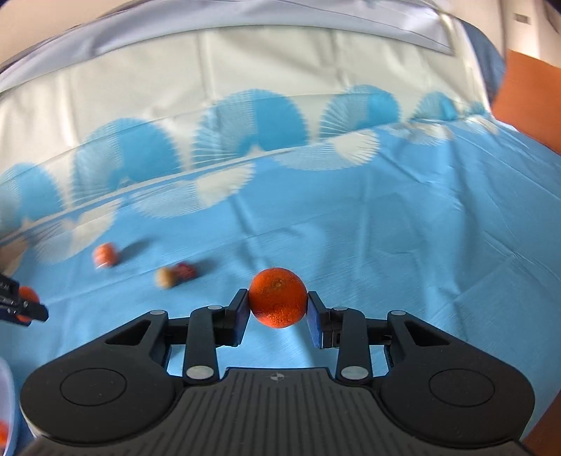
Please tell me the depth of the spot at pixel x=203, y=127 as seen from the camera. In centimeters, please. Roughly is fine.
51 cm
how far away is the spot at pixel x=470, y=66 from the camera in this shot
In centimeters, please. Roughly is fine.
64 cm
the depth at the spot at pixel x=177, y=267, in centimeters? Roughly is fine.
31 cm
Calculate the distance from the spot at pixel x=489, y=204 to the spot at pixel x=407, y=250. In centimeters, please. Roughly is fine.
22 cm
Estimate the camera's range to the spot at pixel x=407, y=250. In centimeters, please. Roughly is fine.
31 cm
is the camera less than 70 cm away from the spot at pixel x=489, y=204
Yes
